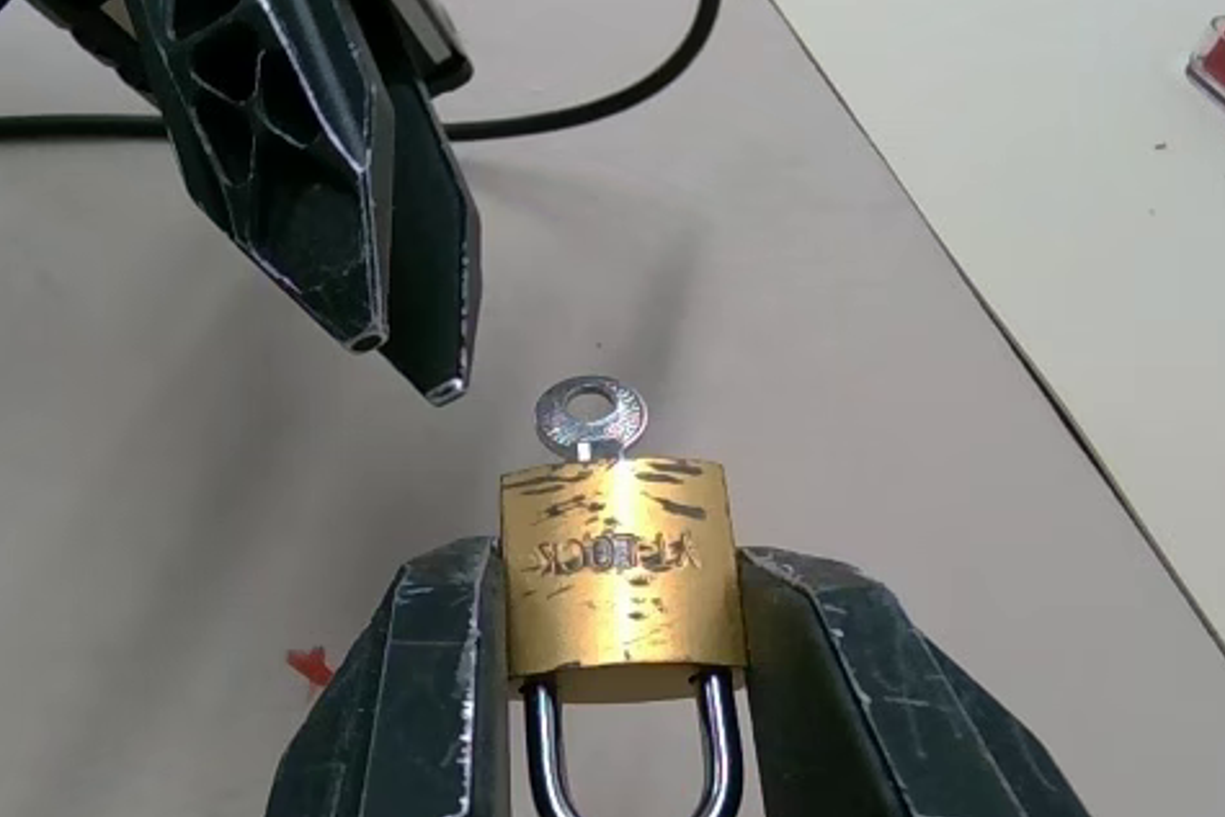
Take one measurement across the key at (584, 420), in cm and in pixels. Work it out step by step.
Real size: about 1.2 cm
Edges: (537, 420), (646, 420)
Size in pixels = 646 - 537 = 109 px
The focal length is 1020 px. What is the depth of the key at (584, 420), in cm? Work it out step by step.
Distance from the camera = focal length * real size / size in pixels = 1020 * 1.2 / 109 = 11.2 cm
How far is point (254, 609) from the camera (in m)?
0.187
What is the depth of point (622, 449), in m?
0.111
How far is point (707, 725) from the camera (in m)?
0.100
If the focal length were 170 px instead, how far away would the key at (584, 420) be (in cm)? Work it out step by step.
Distance from the camera = focal length * real size / size in pixels = 170 * 1.2 / 109 = 1.9 cm
